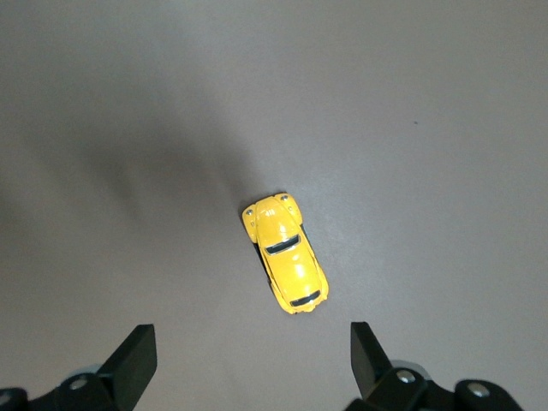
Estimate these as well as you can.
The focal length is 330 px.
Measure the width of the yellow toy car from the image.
Just about 1.6 inches.

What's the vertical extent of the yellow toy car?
It's 1.4 inches tall.

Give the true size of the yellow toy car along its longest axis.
I'd guess 4.1 inches.

